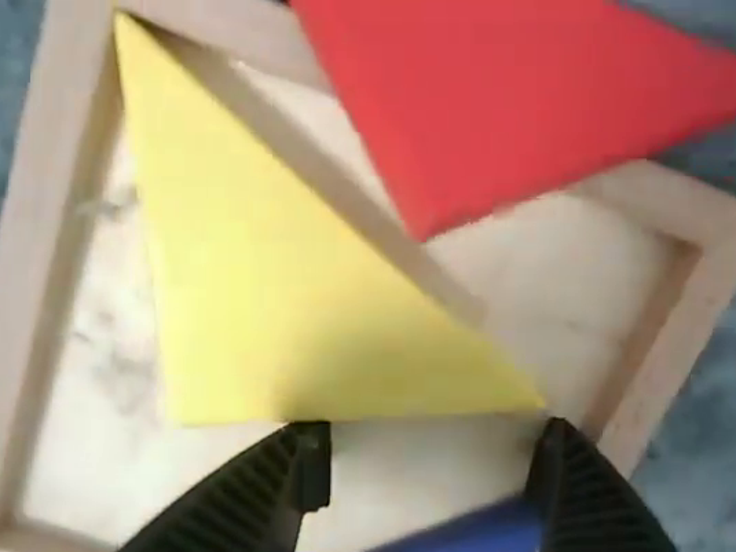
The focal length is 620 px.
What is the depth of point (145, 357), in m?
0.122
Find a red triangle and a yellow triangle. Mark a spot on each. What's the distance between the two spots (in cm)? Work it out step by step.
Red triangle: pixel (512, 97), depth ≈ 10.0 cm
Yellow triangle: pixel (266, 289), depth ≈ 11.6 cm
Difference across the image ≈ 5.2 cm
Depth difference = 11.6 - 10.0 = 1.6 cm
Distance = sqrt(difference across the image^2 + depth difference^2) = sqrt(5.2^2 + 1.6^2) = 5.4 cm
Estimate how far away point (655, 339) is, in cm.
11.6
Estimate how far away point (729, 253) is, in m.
0.110
